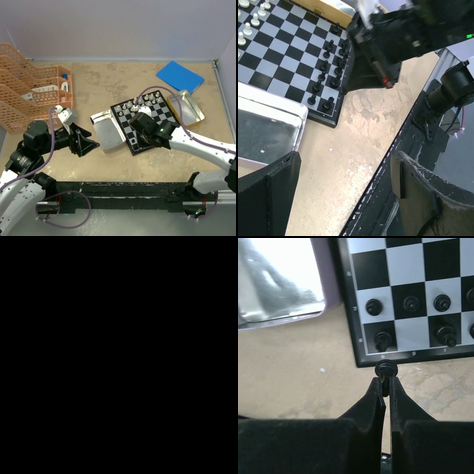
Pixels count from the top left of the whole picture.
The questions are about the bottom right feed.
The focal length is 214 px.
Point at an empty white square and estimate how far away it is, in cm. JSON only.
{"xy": [412, 338], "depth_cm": 21.2}
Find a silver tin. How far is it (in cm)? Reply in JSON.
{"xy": [264, 282], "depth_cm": 21.3}
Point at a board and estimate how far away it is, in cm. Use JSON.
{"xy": [466, 355], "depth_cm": 21.5}
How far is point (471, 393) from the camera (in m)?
0.248
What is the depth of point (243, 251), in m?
0.204
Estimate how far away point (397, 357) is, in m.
0.219
